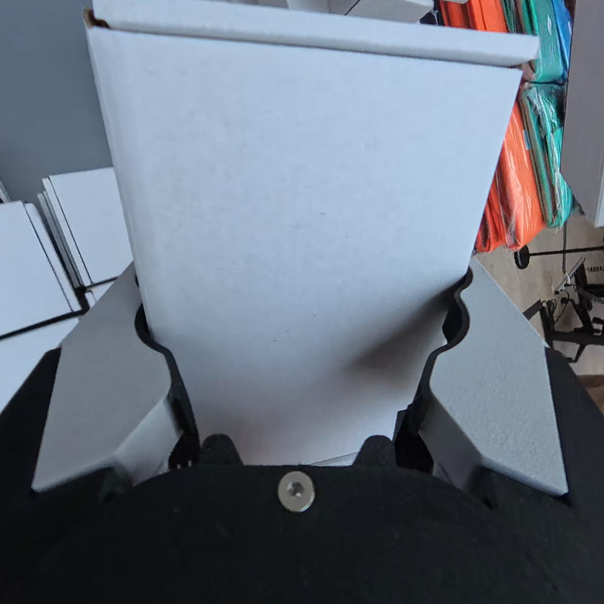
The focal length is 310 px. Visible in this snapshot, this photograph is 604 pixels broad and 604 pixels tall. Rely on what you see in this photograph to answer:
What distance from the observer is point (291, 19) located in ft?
0.195

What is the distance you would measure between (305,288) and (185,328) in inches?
1.43

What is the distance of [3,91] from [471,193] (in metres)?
0.555

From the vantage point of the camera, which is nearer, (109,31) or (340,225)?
(109,31)

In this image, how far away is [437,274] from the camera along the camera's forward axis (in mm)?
103

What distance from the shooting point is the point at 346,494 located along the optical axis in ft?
0.173

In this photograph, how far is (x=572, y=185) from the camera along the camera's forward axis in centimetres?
23.7

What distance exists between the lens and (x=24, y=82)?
37.8 cm

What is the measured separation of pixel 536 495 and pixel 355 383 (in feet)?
0.218

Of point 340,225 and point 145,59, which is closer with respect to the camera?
point 145,59

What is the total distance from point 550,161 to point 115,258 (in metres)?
0.975

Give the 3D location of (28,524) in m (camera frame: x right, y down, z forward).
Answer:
(-0.044, 0.035, 0.054)

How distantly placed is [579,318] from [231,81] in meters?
4.430

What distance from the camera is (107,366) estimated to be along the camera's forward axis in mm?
79

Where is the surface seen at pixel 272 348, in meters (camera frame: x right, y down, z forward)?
(-0.009, 0.014, 0.101)

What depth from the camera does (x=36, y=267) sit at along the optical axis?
0.910 feet

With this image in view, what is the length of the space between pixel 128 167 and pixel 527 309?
11.220 feet

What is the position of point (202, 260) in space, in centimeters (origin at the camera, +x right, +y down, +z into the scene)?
(-2.6, -1.1, 8.1)

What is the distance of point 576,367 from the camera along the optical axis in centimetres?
316.4

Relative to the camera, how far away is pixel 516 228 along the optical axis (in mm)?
724
